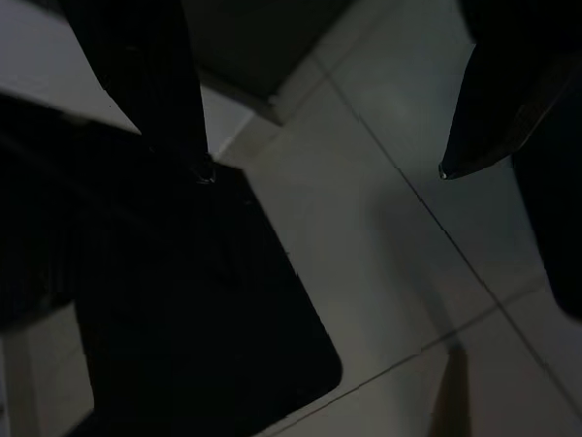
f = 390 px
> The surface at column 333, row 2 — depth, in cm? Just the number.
93.9
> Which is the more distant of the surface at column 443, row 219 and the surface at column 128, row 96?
surface at column 443, row 219
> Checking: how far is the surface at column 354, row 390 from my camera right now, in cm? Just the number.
85.1
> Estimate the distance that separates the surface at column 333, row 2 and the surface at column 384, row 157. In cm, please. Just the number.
40.1
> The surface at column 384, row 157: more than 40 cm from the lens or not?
Yes
